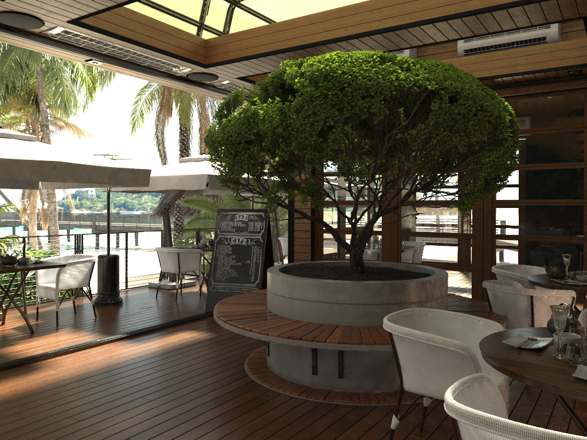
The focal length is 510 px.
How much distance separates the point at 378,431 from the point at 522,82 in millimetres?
4793

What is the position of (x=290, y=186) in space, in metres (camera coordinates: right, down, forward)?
(-0.03, -0.26, 5.47)

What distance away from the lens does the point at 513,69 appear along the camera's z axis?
5.98 m

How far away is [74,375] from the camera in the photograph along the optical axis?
4.26 metres

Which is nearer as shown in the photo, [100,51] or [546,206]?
[100,51]

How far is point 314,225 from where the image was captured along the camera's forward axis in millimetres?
8145

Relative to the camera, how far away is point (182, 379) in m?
4.17

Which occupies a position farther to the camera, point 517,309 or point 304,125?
point 517,309

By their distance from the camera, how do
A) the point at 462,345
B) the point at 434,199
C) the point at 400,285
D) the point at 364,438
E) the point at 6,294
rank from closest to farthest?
the point at 462,345 < the point at 364,438 < the point at 400,285 < the point at 6,294 < the point at 434,199

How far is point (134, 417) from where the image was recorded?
3412 mm

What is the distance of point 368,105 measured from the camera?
3.24 metres

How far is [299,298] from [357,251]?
2.10ft

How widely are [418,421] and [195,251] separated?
517 cm

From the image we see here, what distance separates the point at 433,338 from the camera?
103 inches

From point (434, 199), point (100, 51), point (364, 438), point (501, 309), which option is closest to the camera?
point (364, 438)

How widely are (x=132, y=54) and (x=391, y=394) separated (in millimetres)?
4079

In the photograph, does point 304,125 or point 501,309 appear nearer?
point 304,125

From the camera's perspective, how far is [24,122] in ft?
87.9

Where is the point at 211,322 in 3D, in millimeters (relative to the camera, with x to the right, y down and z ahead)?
(-999, 1377, 6216)

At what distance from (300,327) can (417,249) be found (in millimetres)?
3868

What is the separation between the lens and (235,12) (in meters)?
6.10

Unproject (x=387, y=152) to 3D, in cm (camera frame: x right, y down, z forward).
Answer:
(95, -58, 513)

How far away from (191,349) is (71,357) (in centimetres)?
111
